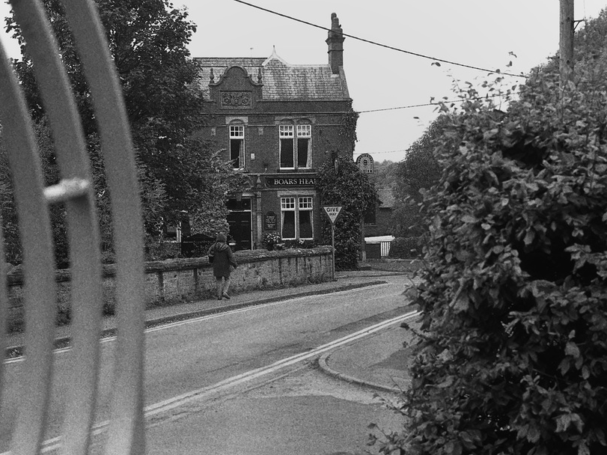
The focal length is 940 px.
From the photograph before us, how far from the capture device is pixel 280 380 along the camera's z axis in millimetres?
12840

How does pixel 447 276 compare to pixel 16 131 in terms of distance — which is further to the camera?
pixel 447 276

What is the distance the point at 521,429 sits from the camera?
425 cm

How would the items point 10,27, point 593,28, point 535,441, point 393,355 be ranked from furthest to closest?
point 593,28 > point 393,355 > point 535,441 > point 10,27

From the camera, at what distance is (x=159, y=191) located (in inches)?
1010

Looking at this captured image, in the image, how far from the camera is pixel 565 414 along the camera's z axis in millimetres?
4147

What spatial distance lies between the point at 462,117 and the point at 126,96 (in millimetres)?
25548

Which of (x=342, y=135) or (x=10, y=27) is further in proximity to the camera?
(x=342, y=135)

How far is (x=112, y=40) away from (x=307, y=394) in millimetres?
18812

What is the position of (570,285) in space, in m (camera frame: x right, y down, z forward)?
(1.22, 0.26, 4.27)

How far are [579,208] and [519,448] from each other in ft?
3.83

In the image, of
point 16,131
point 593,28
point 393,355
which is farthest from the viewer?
point 593,28

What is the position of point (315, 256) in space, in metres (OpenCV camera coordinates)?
(0.46, 1.10, 35.79)

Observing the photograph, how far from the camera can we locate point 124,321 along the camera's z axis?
1687 mm

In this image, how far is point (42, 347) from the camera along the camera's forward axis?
4.92 ft

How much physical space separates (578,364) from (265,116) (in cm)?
4469

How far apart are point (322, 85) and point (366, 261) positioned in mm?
9549

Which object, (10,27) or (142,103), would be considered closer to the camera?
(10,27)

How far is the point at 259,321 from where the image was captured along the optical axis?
68.6ft

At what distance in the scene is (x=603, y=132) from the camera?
4608 mm

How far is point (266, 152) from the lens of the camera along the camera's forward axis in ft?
157

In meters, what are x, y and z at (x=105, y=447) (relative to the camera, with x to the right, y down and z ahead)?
(-0.36, 0.41, 1.73)

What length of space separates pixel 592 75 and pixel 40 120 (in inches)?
332
